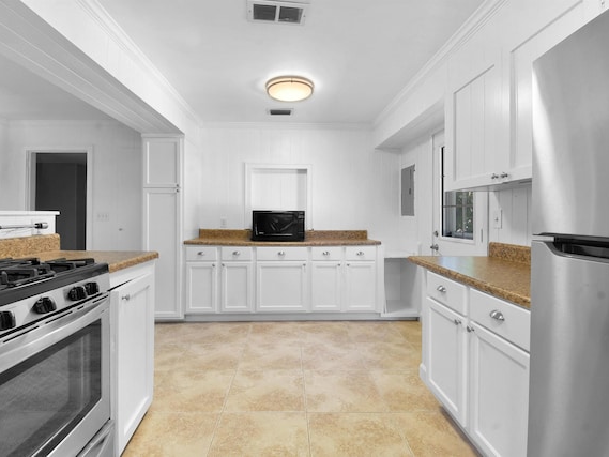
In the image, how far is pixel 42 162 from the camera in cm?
587

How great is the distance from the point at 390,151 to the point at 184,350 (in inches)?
124

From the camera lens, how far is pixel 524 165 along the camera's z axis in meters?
1.52

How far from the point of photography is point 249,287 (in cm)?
355

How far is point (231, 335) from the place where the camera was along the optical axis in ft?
10.5

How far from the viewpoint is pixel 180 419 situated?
184cm

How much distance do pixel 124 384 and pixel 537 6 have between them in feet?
8.07

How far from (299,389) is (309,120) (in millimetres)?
2905

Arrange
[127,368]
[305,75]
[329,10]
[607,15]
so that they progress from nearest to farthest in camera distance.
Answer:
[607,15], [127,368], [329,10], [305,75]

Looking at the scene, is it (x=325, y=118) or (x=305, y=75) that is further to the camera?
(x=325, y=118)

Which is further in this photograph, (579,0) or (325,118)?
(325,118)

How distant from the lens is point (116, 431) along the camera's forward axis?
142 cm

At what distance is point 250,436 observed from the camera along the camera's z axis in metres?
1.71

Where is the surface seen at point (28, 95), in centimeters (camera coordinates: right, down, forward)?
(-265, -127, 319)

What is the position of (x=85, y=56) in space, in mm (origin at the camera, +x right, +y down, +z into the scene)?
(-1148, -901, 1746)

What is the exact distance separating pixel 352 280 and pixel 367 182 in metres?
1.28

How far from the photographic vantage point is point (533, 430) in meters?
0.96

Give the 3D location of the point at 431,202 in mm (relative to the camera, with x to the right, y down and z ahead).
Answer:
(1248, -252, 3345)

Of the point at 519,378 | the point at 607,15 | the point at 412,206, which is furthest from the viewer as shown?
the point at 412,206

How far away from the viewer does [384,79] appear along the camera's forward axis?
2809 mm

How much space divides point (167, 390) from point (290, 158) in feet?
9.22

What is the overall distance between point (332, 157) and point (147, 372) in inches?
122

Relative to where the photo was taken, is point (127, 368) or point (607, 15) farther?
point (127, 368)
